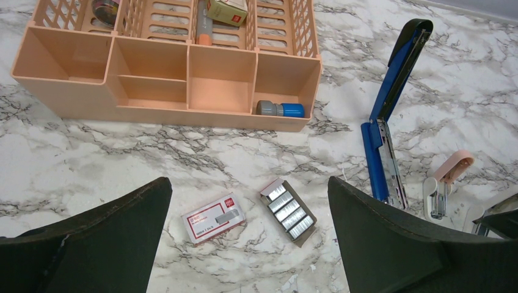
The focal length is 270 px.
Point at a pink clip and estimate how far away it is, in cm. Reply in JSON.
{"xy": [461, 160], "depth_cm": 36.1}
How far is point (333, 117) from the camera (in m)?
0.415
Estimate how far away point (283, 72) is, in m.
0.357
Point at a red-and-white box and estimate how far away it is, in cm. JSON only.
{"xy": [220, 216], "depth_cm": 31.5}
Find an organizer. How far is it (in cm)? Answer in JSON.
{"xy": [135, 91], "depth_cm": 33.1}
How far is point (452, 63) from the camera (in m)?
0.515
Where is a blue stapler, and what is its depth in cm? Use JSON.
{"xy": [414, 36], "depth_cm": 32.2}
